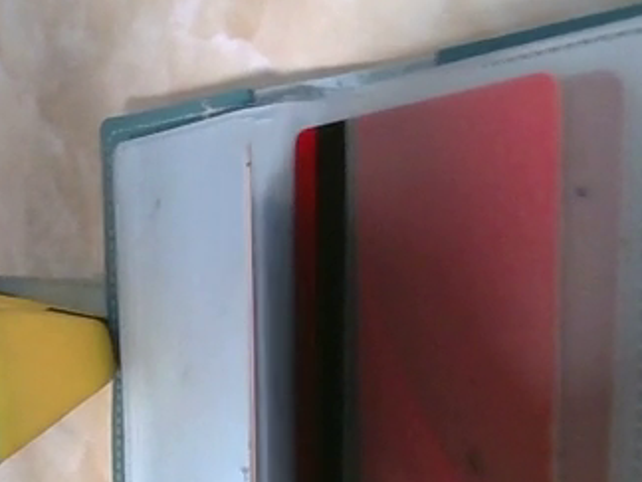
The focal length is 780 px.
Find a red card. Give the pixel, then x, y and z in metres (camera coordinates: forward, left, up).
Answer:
(450, 360), at (0.108, -0.018, -0.016)

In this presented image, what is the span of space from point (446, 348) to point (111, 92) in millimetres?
130

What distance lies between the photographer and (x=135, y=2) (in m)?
0.193

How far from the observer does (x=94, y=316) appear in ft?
0.626

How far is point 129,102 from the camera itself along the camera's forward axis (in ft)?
0.643

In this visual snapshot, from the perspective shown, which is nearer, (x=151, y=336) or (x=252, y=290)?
(x=252, y=290)

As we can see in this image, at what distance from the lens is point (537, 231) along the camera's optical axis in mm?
97

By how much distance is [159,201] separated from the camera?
0.548 ft

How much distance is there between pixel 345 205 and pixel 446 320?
0.086ft

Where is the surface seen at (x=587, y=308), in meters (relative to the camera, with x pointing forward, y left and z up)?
(0.093, -0.031, -0.008)

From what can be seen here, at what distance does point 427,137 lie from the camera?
110mm

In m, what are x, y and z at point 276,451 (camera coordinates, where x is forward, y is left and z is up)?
(0.135, 0.008, -0.037)

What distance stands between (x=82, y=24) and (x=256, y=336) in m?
0.121

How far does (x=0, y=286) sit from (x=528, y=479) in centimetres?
20.3

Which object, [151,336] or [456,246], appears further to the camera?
[151,336]

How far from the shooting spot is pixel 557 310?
0.313 ft

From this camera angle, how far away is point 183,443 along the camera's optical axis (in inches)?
6.32

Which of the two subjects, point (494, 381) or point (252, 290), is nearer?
point (494, 381)
